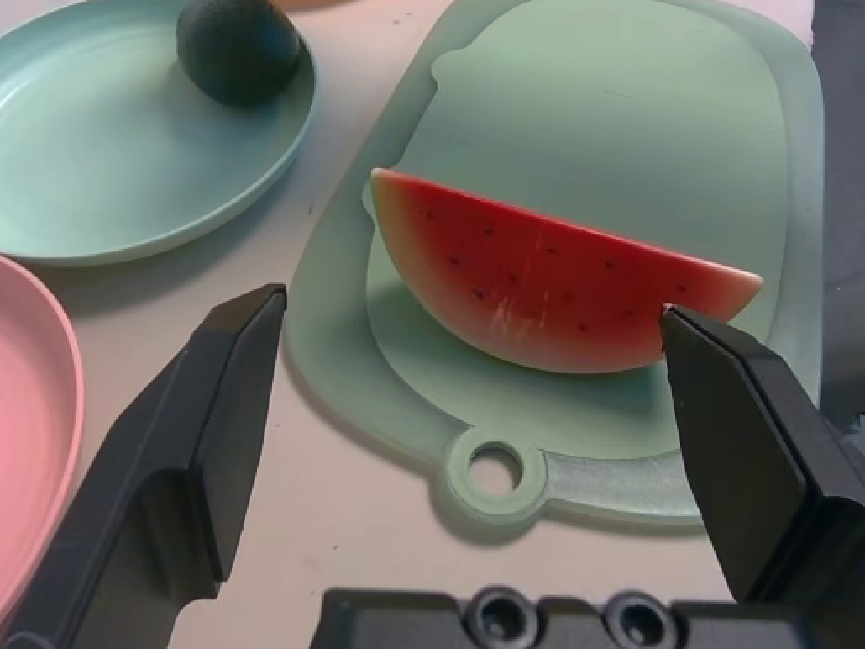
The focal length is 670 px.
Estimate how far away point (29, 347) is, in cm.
26.9
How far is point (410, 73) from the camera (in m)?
0.38
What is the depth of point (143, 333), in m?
0.28
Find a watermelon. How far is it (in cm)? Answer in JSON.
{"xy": [546, 293], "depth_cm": 23.0}
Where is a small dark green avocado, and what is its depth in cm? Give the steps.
Pixel: (241, 49)
Opposite edges: (193, 3), (281, 91)
Apparent size = √((281 - 193)² + (91 - 3)²) = 124 px
True size ≈ 6.1 cm
Distance from the camera = focal length · true size / apparent size = 670 · 6.1 / 124 = 33.0 cm
